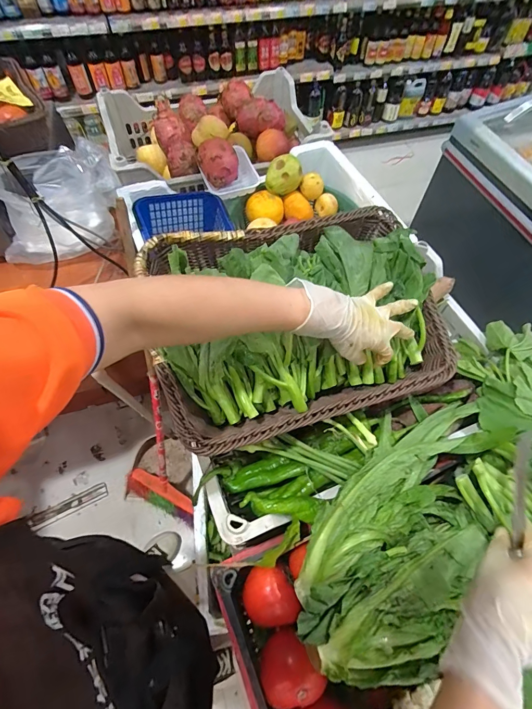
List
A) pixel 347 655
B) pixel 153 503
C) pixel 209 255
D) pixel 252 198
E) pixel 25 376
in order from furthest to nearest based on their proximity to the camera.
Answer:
pixel 153 503, pixel 252 198, pixel 209 255, pixel 347 655, pixel 25 376

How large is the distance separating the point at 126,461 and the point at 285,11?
2.545 meters

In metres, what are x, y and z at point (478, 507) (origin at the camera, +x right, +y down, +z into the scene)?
(0.262, 0.189, 0.437)

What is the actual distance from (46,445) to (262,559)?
1.341 metres

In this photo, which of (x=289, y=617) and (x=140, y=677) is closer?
(x=140, y=677)

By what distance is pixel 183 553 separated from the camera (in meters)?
1.266

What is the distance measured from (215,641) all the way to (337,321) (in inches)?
46.98

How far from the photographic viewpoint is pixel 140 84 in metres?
2.109

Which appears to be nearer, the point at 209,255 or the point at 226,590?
the point at 226,590

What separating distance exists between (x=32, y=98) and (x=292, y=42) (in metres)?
2.092

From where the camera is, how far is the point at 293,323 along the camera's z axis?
0.367 m

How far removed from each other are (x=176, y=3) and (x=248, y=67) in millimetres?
538

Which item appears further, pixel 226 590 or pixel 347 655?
pixel 226 590

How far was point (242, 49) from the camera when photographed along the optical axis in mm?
2130

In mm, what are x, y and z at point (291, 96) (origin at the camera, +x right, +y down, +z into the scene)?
(75, -751, 1030)

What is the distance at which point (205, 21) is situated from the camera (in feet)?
6.195

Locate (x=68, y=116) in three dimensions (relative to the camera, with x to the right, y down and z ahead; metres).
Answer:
(-1.129, -1.361, 2.027)

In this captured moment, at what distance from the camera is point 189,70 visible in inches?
82.42

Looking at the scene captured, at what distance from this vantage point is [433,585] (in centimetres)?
38.9

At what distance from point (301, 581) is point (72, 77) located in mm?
2558

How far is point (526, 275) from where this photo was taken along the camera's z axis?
1.619m

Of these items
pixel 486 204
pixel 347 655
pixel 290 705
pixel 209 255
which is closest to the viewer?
pixel 347 655

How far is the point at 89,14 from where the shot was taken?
178.1 centimetres
